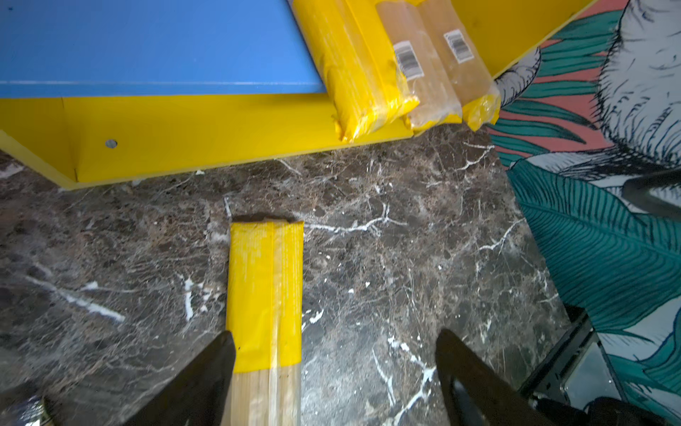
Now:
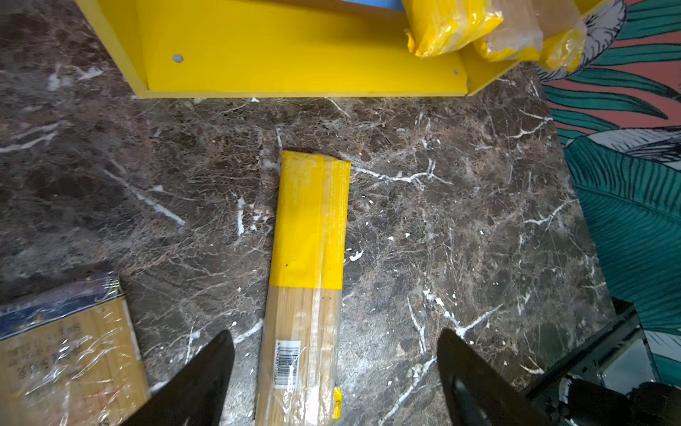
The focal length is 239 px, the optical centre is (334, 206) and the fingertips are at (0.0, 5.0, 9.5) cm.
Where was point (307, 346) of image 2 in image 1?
out of view
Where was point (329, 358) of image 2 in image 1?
out of view
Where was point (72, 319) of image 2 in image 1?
out of view
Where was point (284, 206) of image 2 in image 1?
[234, 284]
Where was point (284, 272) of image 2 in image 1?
[237, 357]
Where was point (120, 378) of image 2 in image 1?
out of view
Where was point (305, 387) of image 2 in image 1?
out of view
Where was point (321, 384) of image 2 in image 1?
out of view
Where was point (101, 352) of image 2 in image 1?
out of view
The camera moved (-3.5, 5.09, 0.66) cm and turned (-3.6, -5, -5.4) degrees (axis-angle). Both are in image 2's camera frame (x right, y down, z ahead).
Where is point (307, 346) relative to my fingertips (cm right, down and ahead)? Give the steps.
In image 1: out of view, so can't triangulate
Estimated depth ≈ 23.1 cm
Right of the camera ≈ -2.6 cm
Down from the camera ≈ 12.6 cm
From the fingertips = (right, down, depth) - fingertips = (-2.6, 12.6, 23.1) - (0.0, 5.0, 9.5) = (-2.6, 7.6, 13.6) cm
Between the fingers? no
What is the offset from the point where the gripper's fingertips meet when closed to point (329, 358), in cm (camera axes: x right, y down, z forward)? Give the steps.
In image 1: out of view, so can't triangulate
Estimated depth ≈ 23.4 cm
Right of the camera ≈ -0.5 cm
Down from the camera ≈ 14.0 cm
From the fingertips = (right, down, depth) - fingertips = (-0.5, 14.0, 23.4) - (0.0, 5.0, 9.5) = (-0.5, 9.0, 13.9) cm
Between the fingers? no
